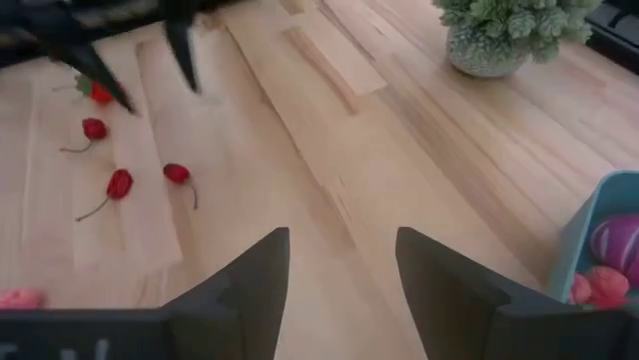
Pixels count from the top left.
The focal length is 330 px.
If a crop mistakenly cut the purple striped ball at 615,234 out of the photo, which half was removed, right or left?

right

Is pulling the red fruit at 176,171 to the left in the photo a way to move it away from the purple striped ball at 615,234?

yes

